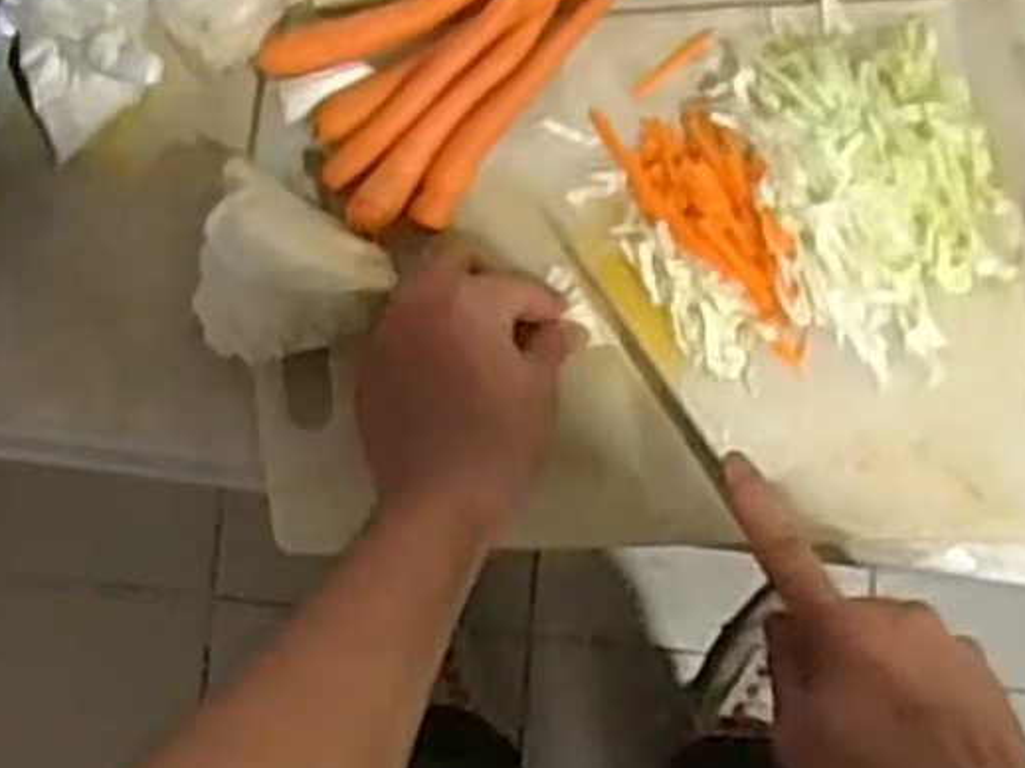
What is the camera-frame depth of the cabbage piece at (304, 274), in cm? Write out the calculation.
Edges: (204, 222), (368, 325)
Actual size across the line of sight ≈ 8.3 cm
Apparent size = √((368 - 204)² + (325 - 222)²) = 194 px
Focal length ≈ 1500 px
Distance from the camera = focal length × actual size / apparent size = 1500 × 8.3 / 194 = 64.2 cm
